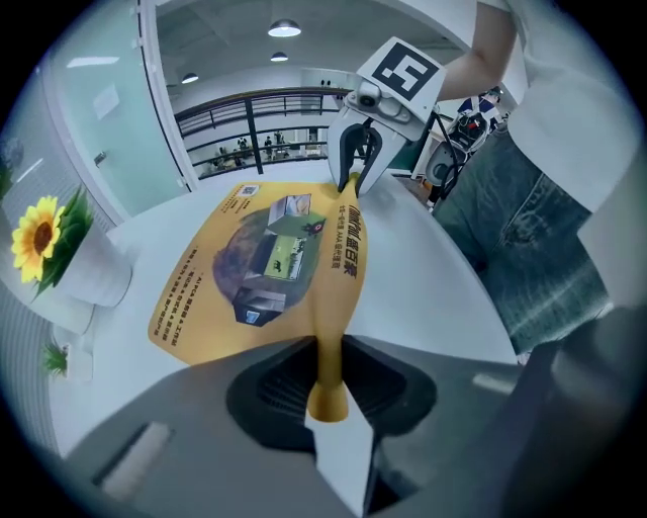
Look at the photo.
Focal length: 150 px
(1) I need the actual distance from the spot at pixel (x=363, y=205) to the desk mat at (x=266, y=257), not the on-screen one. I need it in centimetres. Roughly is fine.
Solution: ~16 centimetres.
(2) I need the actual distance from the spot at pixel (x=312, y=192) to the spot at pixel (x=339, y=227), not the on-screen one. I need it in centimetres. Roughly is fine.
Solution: ~13 centimetres.
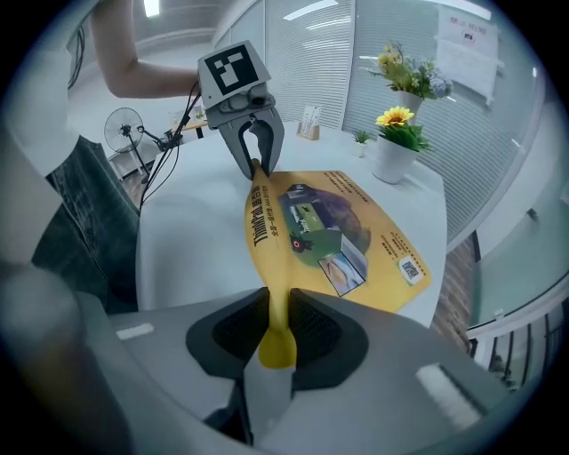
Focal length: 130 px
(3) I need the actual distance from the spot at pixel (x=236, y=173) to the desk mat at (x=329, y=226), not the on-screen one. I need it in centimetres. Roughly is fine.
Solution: ~23 centimetres.
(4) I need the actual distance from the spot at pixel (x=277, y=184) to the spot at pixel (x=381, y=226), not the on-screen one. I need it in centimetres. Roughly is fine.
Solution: ~19 centimetres.
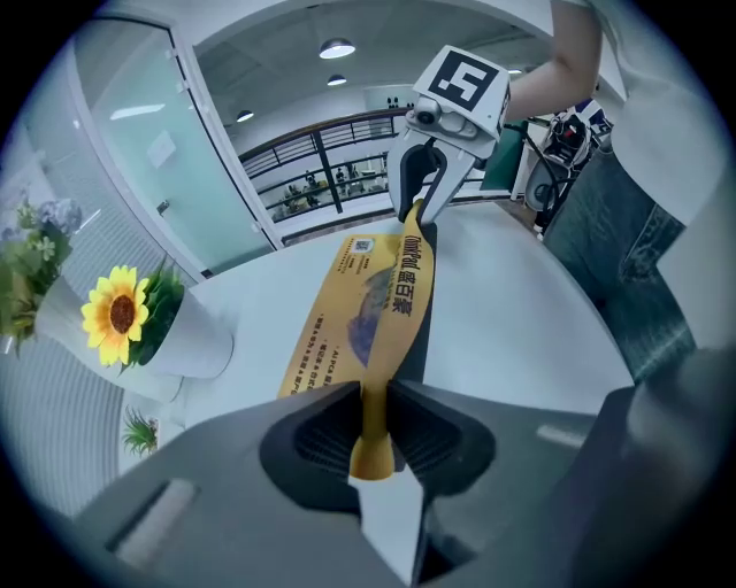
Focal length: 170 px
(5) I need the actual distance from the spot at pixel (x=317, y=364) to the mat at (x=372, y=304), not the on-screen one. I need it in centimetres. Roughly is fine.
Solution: ~9 centimetres.
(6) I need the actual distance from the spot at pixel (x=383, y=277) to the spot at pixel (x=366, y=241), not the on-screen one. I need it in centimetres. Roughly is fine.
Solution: ~8 centimetres.
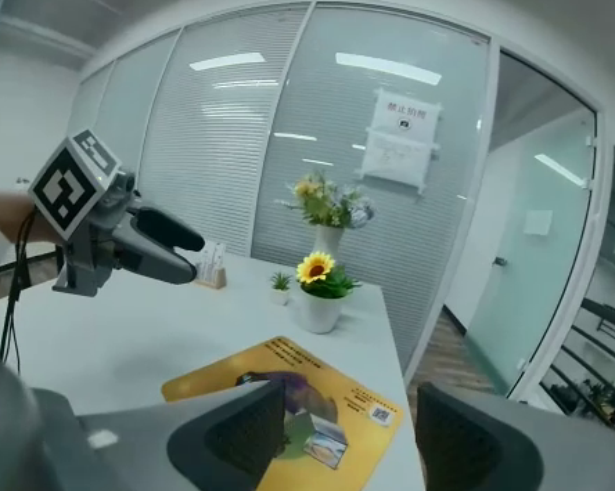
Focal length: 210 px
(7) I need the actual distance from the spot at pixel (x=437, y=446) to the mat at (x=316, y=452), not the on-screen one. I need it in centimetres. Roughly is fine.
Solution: ~21 centimetres.
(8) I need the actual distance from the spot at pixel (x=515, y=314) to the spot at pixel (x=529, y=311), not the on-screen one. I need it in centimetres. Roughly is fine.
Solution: ~15 centimetres.
